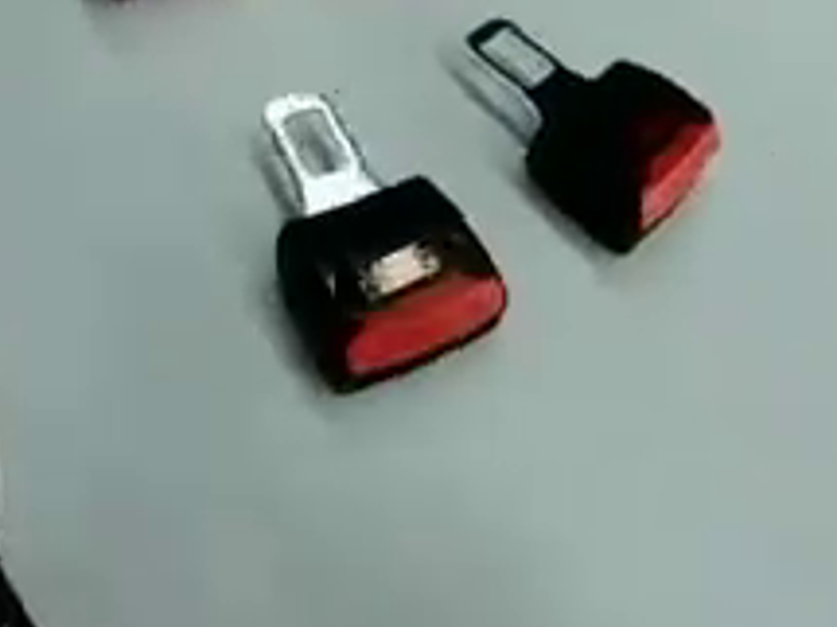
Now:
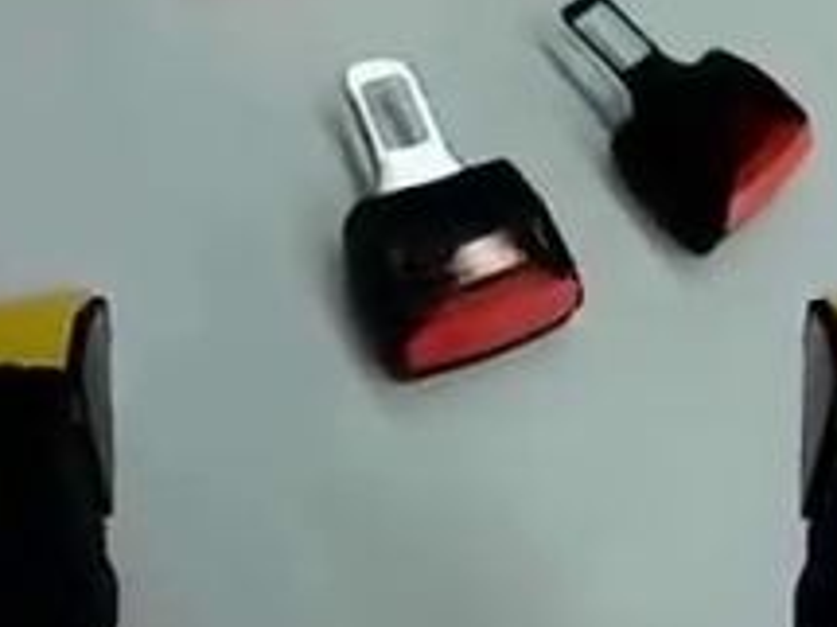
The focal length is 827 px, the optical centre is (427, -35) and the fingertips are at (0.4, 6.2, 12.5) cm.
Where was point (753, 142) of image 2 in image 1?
[661, 144]
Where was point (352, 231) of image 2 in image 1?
[282, 253]
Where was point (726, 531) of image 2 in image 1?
[679, 520]
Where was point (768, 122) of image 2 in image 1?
[676, 125]
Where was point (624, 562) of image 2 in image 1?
[580, 549]
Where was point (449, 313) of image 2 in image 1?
[380, 323]
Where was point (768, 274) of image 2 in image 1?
[687, 268]
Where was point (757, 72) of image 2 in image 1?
[661, 79]
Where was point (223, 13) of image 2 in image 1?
[147, 61]
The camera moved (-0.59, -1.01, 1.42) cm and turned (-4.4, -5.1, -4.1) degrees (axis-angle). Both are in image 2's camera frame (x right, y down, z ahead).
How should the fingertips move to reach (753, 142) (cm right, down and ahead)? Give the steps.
Match in image 1: (661, 144)
Lens distortion: too large to triangulate
Depth ~ 22.1 cm
Right of the camera ~ 9.4 cm
Down from the camera ~ 5.1 cm
Offset = (right, down, depth) - fingertips = (9.4, 5.1, 22.1) - (0.4, 6.2, 12.5) = (9.0, -1.1, 9.6) cm
Is that point where the fingertips would close? no
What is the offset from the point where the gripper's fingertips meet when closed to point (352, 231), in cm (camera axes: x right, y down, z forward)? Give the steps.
Match in image 1: (282, 253)
Lens distortion: large, but it has little effect on this depth
With the camera's turn undone = (282, 253) rotated by (4.4, 5.1, 4.1) degrees = (342, 172)
Parallax in y = 172 - 231 = -59 px
Pixels from centre = 172 - (-35) = 207 px
Depth = (focal length * move down - pixels from centre * move ahead) / parallax = (827 * (-1.01) - 207 * 1.42) / (-59) = (-835.27 - 293.94) / (-59) = -1129.21 / (-59) = 19.1 cm
Right of the camera ~ -1.8 cm
Down from the camera ~ 6.4 cm
Offset = (right, down, depth) - fingertips = (-1.8, 6.4, 19.1) - (0.4, 6.2, 12.5) = (-2.2, 0.2, 6.6) cm
Is that point where the fingertips would close? no
